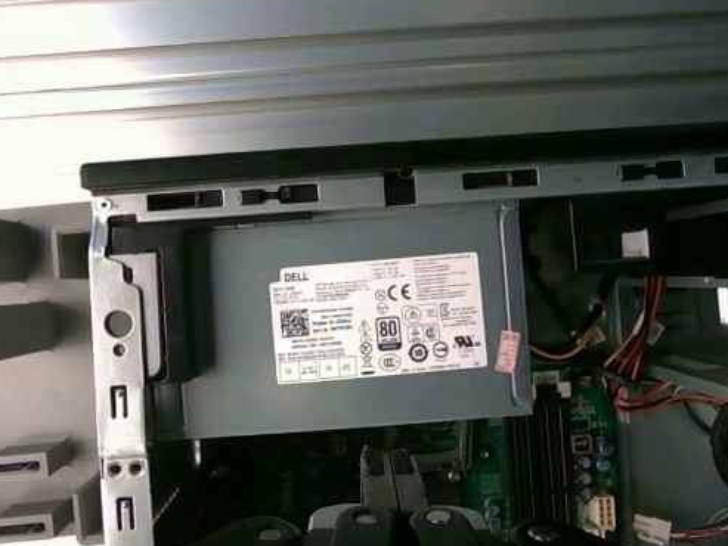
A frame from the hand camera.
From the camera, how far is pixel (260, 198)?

Approximately 204 millimeters

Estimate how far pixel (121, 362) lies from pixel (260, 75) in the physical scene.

Approximately 236 millimeters

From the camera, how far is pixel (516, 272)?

Approximately 218 millimeters

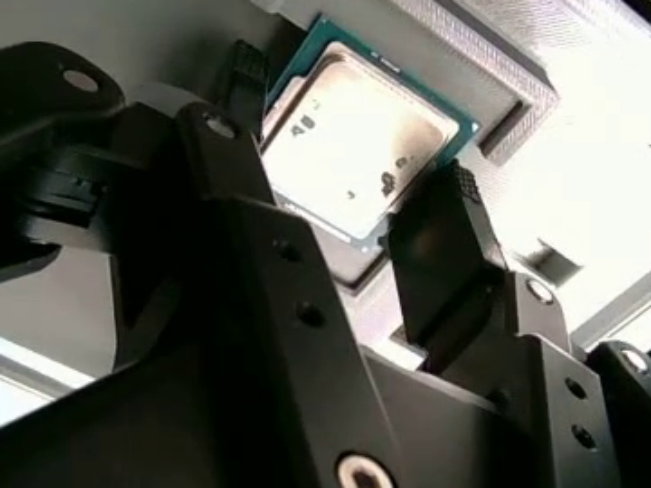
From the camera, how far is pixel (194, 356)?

Approximately 83 millimeters

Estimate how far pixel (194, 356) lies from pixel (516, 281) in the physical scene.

Approximately 66 millimeters

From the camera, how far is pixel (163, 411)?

Approximately 74 millimeters

